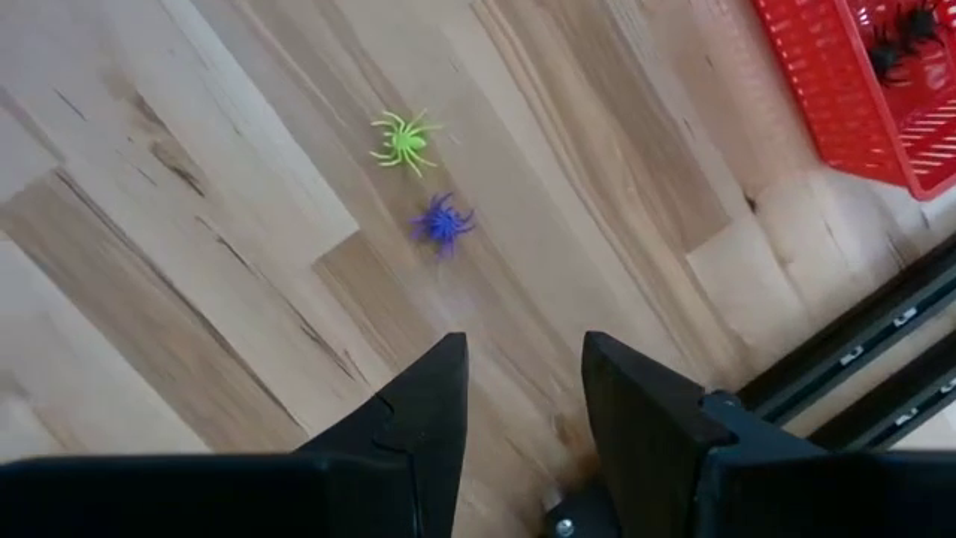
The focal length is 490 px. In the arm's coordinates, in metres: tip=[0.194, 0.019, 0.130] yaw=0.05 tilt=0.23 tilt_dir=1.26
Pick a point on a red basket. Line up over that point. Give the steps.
Red basket: pixel (865, 103)
Where the gripper would land: (484, 264)
Error right in the image ≈ 0.166 m
Error up in the image ≈ 0.076 m
Image right, in the arm's axes = (cos(yaw), sin(yaw)) = (cos(0.05), sin(0.05)) = (0.999, 0.050)
Image up, in the arm's axes = (-sin(yaw), cos(yaw)) = (-0.050, 0.999)
Move = error right · image right + error up · image up = 0.166 · (0.999, 0.050) + 0.076 · (-0.050, 0.999) = (0.162, 0.084) m
Target = tip + move = (0.194, 0.019) + (0.162, 0.084) = (0.356, 0.103) m
Distance to move = √(0.162² + 0.084²) = 0.182 m
Lined up already (within 0.02 m)? 0.182 ≥ 0.02, so no
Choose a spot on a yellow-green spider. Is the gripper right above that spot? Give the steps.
Yellow-green spider: pixel (404, 141)
Where the gripper would land: (484, 264)
Error right in the image ≈ -0.040 m
Error up in the image ≈ 0.062 m
Image right, in the arm's axes = (cos(yaw), sin(yaw)) = (cos(0.05), sin(0.05)) = (0.999, 0.050)
Image up, in the arm's axes = (-sin(yaw), cos(yaw)) = (-0.050, 0.999)
Move = error right · image right + error up · image up = -0.040 · (0.999, 0.050) + 0.062 · (-0.050, 0.999) = (-0.043, 0.060) m
Target = tip + move = (0.194, 0.019) + (-0.043, 0.060) = (0.151, 0.079) m
Distance to move = √((-0.043)² + 0.060²) = 0.074 m
Lined up (within 0.02 m)? 0.074 ≥ 0.02, so no
